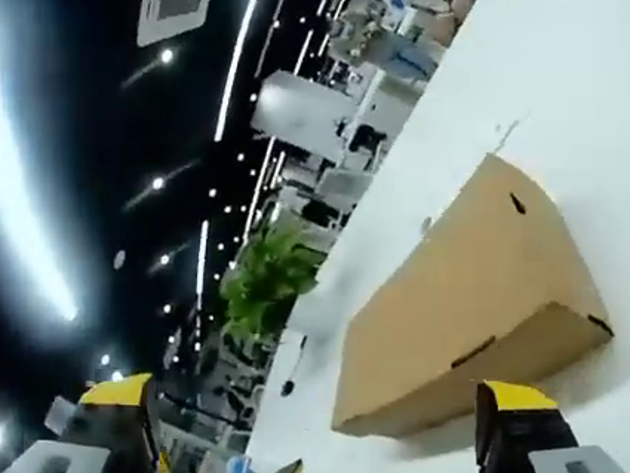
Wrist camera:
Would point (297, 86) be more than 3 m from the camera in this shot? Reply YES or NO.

YES

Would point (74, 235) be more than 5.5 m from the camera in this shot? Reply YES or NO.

NO

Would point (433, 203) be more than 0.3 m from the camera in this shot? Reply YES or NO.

YES

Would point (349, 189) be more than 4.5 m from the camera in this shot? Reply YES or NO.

NO

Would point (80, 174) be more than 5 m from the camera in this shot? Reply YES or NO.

NO

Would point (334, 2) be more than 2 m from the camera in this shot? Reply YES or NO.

YES

